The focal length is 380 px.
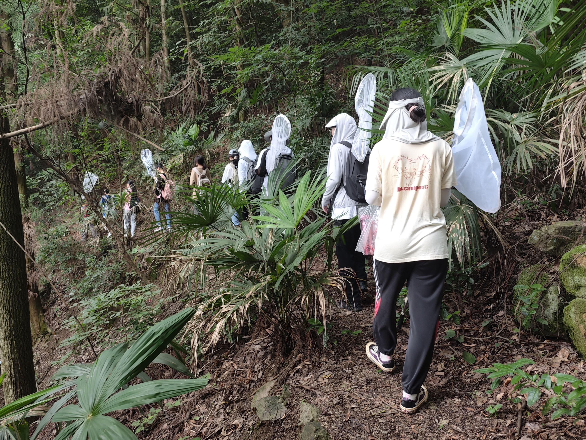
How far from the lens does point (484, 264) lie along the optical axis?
3.93m

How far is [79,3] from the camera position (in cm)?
529

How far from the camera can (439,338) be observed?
136 inches

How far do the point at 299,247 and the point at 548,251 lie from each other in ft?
7.73

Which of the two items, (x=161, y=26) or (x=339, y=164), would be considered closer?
(x=339, y=164)

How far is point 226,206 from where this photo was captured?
3634mm

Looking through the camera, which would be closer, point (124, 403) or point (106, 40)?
point (124, 403)

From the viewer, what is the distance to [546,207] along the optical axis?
170 inches

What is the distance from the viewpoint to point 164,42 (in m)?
8.33

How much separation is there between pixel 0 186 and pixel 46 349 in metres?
4.81

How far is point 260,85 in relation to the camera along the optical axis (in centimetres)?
936

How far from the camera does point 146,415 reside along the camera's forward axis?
158 inches

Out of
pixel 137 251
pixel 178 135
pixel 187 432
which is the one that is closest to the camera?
pixel 187 432

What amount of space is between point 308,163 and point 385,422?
5.76 metres

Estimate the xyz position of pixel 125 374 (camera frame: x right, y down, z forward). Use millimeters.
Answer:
(-831, 766, 1866)

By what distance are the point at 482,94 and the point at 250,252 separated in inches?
118

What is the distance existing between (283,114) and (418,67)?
5352 millimetres

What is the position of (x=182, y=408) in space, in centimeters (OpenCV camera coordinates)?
(-111, 189, 380)

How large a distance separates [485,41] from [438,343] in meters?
2.89

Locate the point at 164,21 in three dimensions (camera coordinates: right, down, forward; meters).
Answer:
(-3.82, -5.88, 11.19)

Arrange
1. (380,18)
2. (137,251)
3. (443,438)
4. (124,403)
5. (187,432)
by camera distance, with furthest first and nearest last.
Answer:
(380,18) > (137,251) > (187,432) > (443,438) > (124,403)

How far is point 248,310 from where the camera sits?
3489mm

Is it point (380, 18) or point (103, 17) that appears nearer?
point (103, 17)
